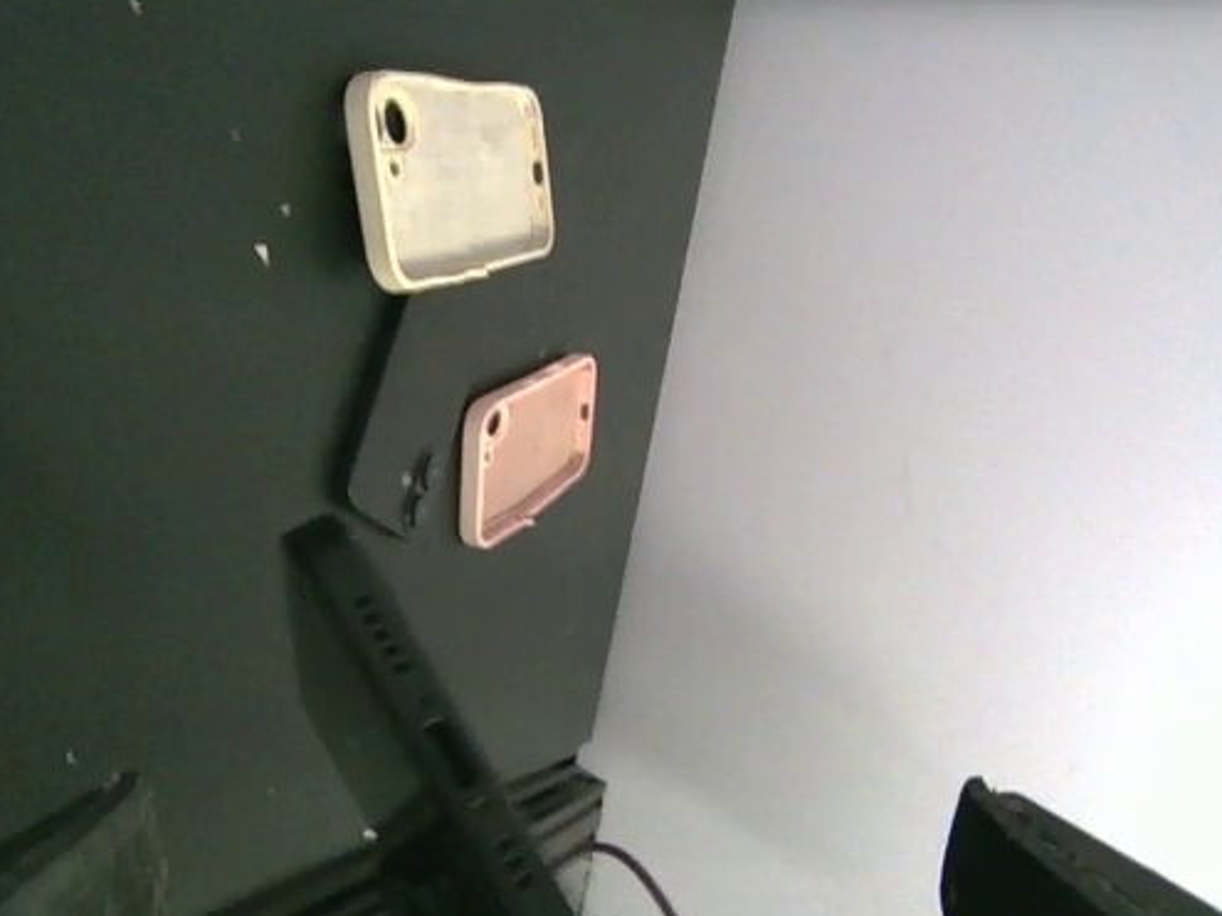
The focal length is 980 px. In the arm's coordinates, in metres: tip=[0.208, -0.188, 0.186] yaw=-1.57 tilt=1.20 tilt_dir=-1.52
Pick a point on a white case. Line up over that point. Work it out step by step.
White case: at (448, 151)
Spot straight below the gripper: left of the image
Gap right in the image ≈ 0.300 m
Gap up in the image ≈ 0.047 m
Image right, in the arm's axes = (cos(yaw), sin(yaw)) = (cos(-1.57), sin(-1.57)) = (0.001, -1.000)
Image up, in the arm's axes = (-sin(yaw), cos(yaw)) = (1.000, 0.001)
Move = gap right · image right + gap up · image up = 0.300 · (0.001, -1.000) + 0.047 · (1.000, 0.001) = (0.047, -0.300) m
New position = tip + move = (0.208, -0.188) + (0.047, -0.300) = (0.255, -0.488) m
Length of the move = √(0.047² + (-0.300)²) = 0.304 m
Lined up before moving (within 0.02 m)? 0.304 ≥ 0.02, so no
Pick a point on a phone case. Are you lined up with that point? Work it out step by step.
Phone case: at (529, 428)
Spot straight below the gripper: left of the image
Gap right in the image ≈ 0.387 m
Gap up in the image ≈ -0.098 m
Image right, in the arm's axes = (cos(yaw), sin(yaw)) = (cos(-1.57), sin(-1.57)) = (0.001, -1.000)
Image up, in the arm's axes = (-sin(yaw), cos(yaw)) = (1.000, 0.001)
Move = gap right · image right + gap up · image up = 0.387 · (0.001, -1.000) + (-0.098) · (1.000, 0.001) = (-0.098, -0.387) m
New position = tip + move = (0.208, -0.188) + (-0.098, -0.387) = (0.110, -0.575) m
Length of the move = √((-0.098)² + (-0.387)²) = 0.399 m
Lined up (within 0.02 m)? 0.399 ≥ 0.02, so no
